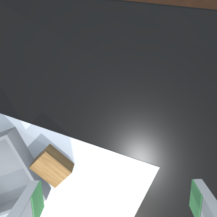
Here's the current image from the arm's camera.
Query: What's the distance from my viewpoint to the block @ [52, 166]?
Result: 0.382 m
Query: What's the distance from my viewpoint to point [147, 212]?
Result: 0.446 m
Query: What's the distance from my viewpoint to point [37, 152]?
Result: 0.408 m
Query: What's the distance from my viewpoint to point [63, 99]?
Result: 0.375 m
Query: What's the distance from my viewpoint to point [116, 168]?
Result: 0.414 m
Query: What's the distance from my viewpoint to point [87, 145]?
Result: 0.401 m
